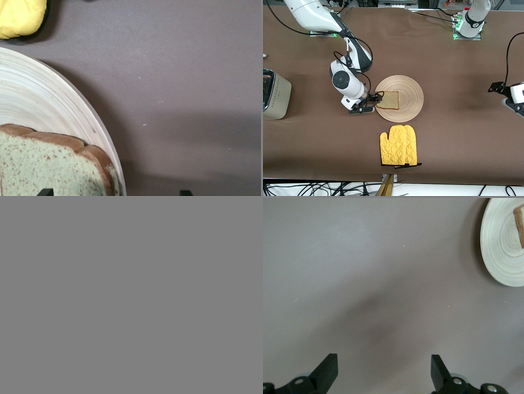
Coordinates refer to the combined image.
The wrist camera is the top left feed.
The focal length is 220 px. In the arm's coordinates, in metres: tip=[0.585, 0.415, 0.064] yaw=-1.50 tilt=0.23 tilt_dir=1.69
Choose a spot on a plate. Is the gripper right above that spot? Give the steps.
Plate: at (9, 94)
Spot straight below the gripper: (126, 181)
Offset right in the image ≈ -0.126 m
Offset up in the image ≈ 0.077 m
Image right, in the arm's axes = (cos(yaw), sin(yaw)) = (cos(-1.50), sin(-1.50)) = (0.071, -0.997)
Image up, in the arm's axes = (-sin(yaw), cos(yaw)) = (0.997, 0.071)
Move = offset right × image right + offset up × image up = -0.126 × (0.071, -0.997) + 0.077 × (0.997, 0.071) = (0.068, 0.131) m
Target = tip + move = (0.585, 0.415) + (0.068, 0.131) = (0.653, 0.546) m
Distance to move = √(0.068² + 0.131²) = 0.148 m
Lined up (within 0.02 m)? 0.148 ≥ 0.02, so no
